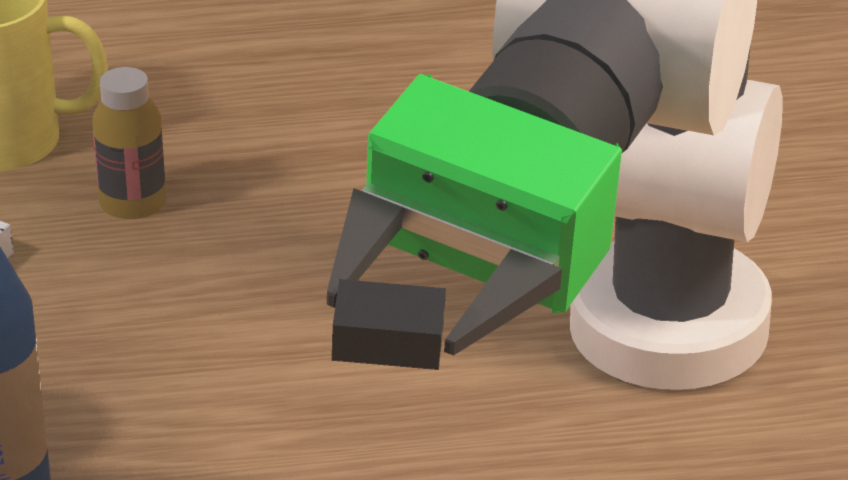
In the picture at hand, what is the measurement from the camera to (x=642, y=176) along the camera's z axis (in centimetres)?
162.6

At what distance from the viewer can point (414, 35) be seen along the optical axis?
2.018 meters

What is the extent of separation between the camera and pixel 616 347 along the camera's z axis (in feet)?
5.533

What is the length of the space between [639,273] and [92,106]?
1.380ft

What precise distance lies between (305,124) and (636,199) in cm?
35.6

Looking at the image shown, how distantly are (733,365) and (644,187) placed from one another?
13.6 centimetres

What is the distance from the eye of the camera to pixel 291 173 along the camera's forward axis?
6.167ft

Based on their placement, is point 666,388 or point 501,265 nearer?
point 501,265

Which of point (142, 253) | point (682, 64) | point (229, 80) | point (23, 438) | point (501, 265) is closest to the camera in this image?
point (501, 265)

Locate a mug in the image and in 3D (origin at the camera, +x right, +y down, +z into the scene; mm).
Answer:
(35, 80), at (-253, -104, 1859)

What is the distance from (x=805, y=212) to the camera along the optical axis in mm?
1843

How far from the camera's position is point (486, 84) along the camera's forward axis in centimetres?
121.3

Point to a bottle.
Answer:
(128, 146)

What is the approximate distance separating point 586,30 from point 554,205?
107mm

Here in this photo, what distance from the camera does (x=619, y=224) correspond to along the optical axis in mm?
1683

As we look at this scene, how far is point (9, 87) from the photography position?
1848mm

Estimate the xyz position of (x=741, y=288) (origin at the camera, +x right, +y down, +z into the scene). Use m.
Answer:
(0.191, 0.029, 1.719)

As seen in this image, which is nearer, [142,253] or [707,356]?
[707,356]

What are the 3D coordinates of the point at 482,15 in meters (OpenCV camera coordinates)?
(0.042, -0.160, 2.039)
